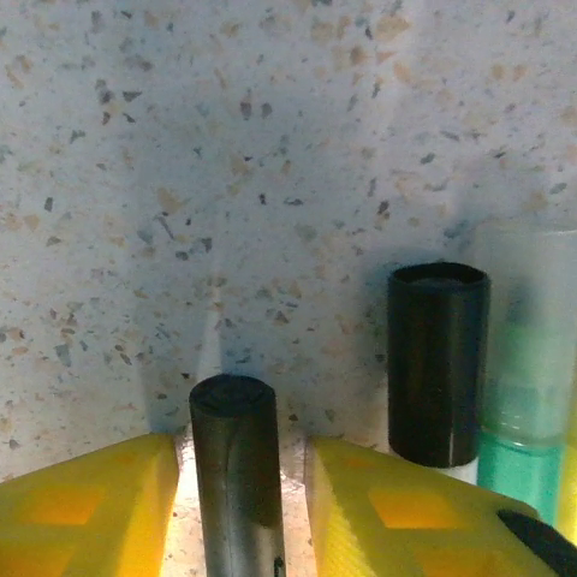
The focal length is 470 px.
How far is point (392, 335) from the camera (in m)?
0.075
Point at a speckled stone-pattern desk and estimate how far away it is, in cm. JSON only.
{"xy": [88, 180], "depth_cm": 7.8}
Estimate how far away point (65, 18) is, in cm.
7.1
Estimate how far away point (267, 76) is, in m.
0.074
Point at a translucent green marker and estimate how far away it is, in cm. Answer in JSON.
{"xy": [525, 385], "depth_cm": 7.6}
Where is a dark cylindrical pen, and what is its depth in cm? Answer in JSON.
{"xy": [233, 421], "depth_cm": 7.6}
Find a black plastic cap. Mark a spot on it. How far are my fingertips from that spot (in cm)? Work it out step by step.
Where the fingertips would meet: pixel (237, 459), depth ≈ 9.3 cm
Black plastic cap: pixel (435, 362), depth ≈ 7.2 cm
Ahead = object depth − fingertip depth = 7.2 − 9.3 = -2.1 cm
Right of the fingertips ≈ 3.0 cm
Down from the fingertips ≈ -2.3 cm
Straight-line distance = √(ahead² + right² + down²) = √((-2.1)² + 3.0² + (-2.3)²) = 4.3 cm
